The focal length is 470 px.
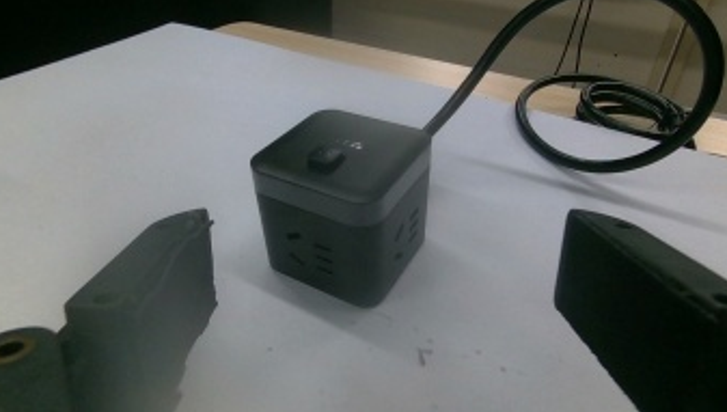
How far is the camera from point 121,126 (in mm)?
340

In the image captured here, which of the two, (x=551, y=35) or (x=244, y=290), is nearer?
(x=244, y=290)

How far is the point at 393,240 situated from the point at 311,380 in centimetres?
6.2

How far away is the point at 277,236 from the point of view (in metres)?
0.199

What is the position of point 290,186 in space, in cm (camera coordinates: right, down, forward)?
(-2.8, -0.7, 17.7)

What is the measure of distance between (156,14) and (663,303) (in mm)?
917

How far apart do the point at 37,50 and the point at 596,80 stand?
0.730 m

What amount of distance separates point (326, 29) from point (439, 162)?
1.129m

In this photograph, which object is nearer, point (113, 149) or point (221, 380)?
point (221, 380)

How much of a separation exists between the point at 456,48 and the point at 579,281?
152.1 centimetres

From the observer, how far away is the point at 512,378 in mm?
171

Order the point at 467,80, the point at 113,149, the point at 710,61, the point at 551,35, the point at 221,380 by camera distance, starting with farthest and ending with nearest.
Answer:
the point at 551,35 > the point at 113,149 > the point at 467,80 > the point at 710,61 > the point at 221,380

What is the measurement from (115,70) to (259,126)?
7.98 inches

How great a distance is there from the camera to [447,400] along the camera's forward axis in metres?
0.164

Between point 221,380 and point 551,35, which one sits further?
point 551,35

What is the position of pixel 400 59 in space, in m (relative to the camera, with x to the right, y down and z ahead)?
(0.037, -0.152, 0.486)

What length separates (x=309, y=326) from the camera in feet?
0.624

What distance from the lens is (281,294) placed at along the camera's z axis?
20.5 centimetres

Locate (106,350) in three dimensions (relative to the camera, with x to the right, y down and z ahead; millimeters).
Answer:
(-36, 20, 63)

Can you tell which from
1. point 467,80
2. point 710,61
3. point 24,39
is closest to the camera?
point 710,61

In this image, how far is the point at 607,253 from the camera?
85 mm

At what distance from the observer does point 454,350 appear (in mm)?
181

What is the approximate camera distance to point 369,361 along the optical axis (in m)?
0.177
